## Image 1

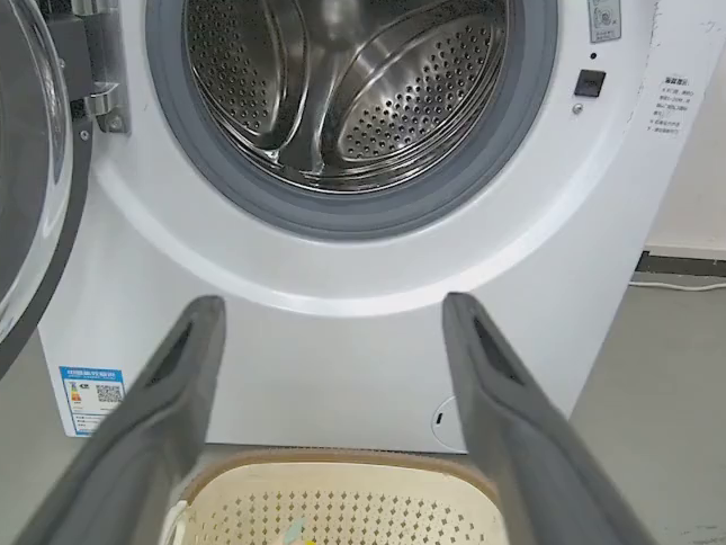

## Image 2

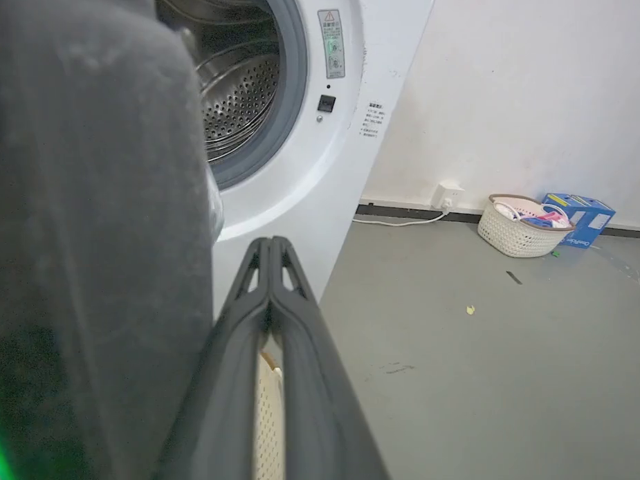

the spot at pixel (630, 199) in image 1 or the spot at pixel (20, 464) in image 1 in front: the spot at pixel (630, 199) in image 1
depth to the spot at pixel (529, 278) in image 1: 21.9 inches
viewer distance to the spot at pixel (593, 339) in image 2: 40.7 inches
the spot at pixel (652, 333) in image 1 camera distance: 40.2 inches
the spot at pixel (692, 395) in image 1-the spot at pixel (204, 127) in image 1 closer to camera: the spot at pixel (204, 127) in image 1
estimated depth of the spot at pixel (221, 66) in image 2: 27.4 inches
